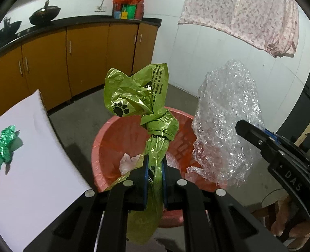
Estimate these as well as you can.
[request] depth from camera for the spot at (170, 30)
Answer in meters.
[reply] Looks like 1.230 meters.
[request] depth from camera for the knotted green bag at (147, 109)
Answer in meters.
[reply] Looks like 0.114 meters.
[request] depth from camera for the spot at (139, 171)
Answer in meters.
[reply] Looks like 0.089 meters.
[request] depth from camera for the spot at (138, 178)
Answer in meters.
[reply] Looks like 0.082 meters.
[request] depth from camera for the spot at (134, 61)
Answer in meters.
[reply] Looks like 1.385 meters.
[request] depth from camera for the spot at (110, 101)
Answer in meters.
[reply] Looks like 0.110 meters.
